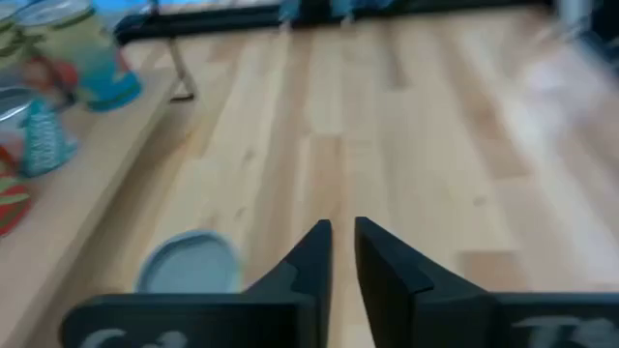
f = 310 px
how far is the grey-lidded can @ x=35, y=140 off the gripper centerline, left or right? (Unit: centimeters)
left 25
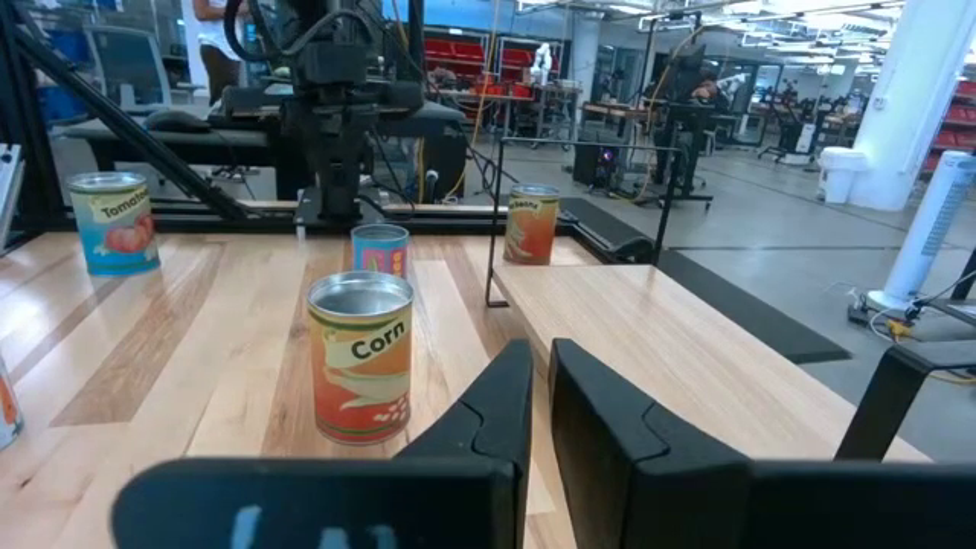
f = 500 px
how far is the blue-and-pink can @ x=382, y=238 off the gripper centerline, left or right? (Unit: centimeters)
left 11
